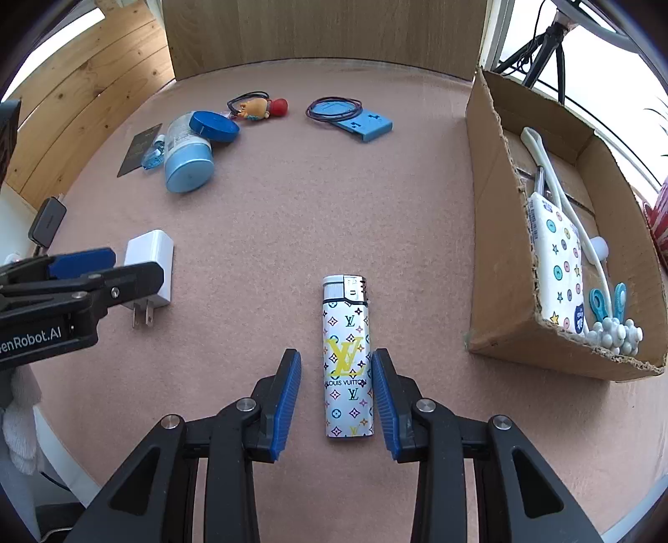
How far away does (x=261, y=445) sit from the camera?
65 millimetres

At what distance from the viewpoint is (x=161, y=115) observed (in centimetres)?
25.3

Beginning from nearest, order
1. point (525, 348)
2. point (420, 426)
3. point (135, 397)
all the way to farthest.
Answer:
point (420, 426)
point (525, 348)
point (135, 397)

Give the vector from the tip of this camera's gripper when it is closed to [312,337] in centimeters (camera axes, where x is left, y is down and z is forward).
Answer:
(1.3, -1.1, 0.4)

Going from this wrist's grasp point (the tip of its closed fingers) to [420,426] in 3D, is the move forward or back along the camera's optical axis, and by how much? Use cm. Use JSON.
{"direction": "back", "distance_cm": 5.9}

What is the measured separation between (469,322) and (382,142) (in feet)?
0.514

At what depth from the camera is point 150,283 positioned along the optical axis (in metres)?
0.117

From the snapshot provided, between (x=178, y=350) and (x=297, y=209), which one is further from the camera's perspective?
(x=297, y=209)

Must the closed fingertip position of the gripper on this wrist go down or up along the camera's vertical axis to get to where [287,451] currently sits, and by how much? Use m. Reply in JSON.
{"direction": "down", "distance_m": 0.046}

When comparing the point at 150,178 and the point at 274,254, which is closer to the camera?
the point at 274,254

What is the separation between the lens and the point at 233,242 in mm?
157

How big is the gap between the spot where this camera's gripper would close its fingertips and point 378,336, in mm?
25

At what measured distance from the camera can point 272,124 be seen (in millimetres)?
205

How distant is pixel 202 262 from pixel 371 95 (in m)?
0.240

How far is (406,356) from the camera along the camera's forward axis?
12.8 cm

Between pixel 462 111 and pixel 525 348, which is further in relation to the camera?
pixel 462 111

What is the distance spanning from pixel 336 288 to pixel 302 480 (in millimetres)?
103

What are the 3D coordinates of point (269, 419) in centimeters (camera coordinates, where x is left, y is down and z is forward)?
(2.1, 4.2, 7.4)

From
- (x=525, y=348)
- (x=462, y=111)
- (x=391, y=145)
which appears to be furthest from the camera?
(x=462, y=111)

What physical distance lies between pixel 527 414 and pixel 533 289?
95 millimetres

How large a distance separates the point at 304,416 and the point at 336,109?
0.251 m

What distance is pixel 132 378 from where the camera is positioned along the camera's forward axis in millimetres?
126

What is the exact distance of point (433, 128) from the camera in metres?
0.196

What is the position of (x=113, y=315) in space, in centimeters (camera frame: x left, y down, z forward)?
(16.9, 2.0, 14.2)

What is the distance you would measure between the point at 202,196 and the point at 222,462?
18.7 cm

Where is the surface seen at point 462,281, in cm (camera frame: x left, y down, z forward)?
(-7.6, -0.5, 14.1)

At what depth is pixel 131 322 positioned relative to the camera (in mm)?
140
